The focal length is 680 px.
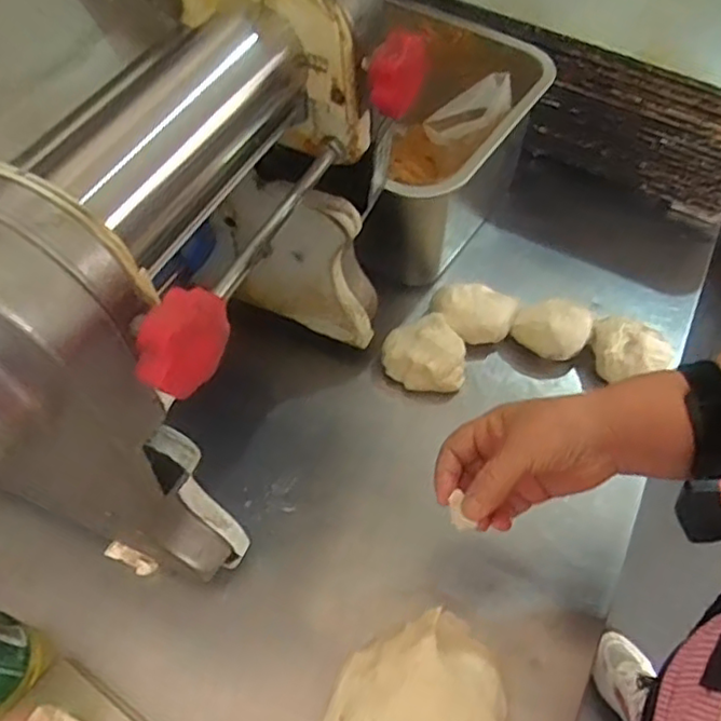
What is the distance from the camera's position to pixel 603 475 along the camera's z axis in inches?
16.54

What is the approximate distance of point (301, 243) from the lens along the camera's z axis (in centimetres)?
55.2

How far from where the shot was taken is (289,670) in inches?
20.52

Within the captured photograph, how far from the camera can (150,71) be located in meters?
0.45

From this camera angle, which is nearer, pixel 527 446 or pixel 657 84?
pixel 527 446

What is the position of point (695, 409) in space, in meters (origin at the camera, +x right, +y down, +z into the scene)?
(0.202, 0.030, 0.390)

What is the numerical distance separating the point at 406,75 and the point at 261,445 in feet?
1.13

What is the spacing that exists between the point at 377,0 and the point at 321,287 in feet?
0.81

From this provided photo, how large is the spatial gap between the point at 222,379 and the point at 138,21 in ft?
0.99

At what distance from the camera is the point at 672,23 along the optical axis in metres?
0.94

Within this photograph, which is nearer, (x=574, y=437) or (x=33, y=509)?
(x=574, y=437)

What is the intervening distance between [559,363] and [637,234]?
0.852 feet

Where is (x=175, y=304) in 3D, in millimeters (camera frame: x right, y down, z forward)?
(-70, -21, 274)

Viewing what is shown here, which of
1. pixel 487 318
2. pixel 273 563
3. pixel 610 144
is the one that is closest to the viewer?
pixel 273 563

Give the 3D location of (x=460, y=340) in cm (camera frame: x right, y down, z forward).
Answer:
(9.4, -1.8, 62.8)

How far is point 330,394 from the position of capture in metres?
0.65

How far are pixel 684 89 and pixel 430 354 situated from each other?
14.54 inches

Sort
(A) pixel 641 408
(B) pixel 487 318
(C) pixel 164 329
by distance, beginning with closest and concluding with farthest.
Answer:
(C) pixel 164 329 < (A) pixel 641 408 < (B) pixel 487 318

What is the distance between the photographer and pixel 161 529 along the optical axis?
0.47m

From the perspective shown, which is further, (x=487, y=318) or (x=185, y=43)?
(x=487, y=318)

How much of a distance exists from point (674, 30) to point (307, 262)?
0.75m

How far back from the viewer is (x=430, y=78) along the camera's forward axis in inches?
29.67

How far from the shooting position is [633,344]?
60.4 cm
